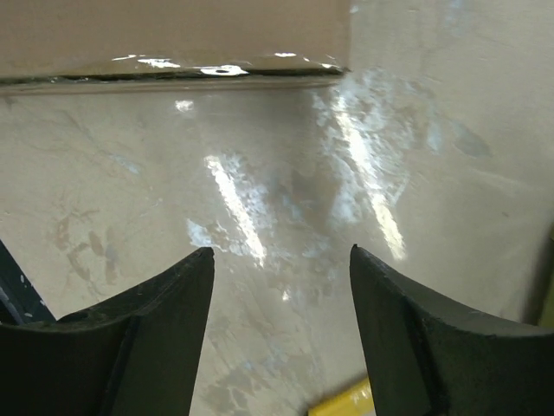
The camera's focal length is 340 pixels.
### How far from the camera would you say the point at (262, 208) is?
23 cm.

### how far away is the point at (488, 115) from the point at (262, 208)
15 cm.

### how far away is the point at (453, 53) from the camera in this shot
20 cm.

### What distance is the point at (515, 306) from the camera at?
24 cm.

### How far back from the lens is the point at (223, 97)?
22 cm.

### Which is closer to the camera if you compare the point at (299, 81) and the point at (101, 273)?
The point at (299, 81).

